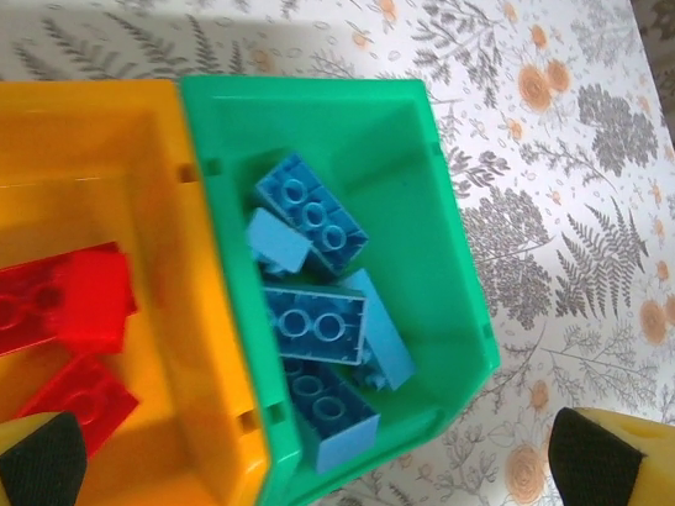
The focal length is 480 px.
Question: Does the red lego @ (84, 389) fall inside the right half of the frame?
Answer: no

Question: If the red lego @ (84, 389) stays put and the light blue lego @ (293, 191) is nudged so they touch, which way is the light blue lego @ (293, 191) nudged, left or right, as the camera sees it?
Answer: left

Question: Suppose the lens faces north horizontally: is the orange-yellow bin @ (26, 170) more to the west or east of the image centre?
Answer: west

